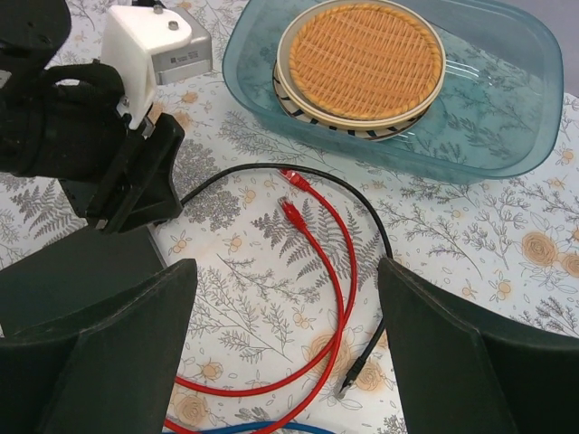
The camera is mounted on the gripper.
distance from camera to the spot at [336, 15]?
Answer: 44.6 cm
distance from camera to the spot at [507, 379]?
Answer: 6.0 cm
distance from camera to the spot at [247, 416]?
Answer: 33.4 cm
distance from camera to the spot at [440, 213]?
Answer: 40.9 cm
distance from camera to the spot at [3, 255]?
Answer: 38.8 cm
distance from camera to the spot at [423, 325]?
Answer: 9.8 cm
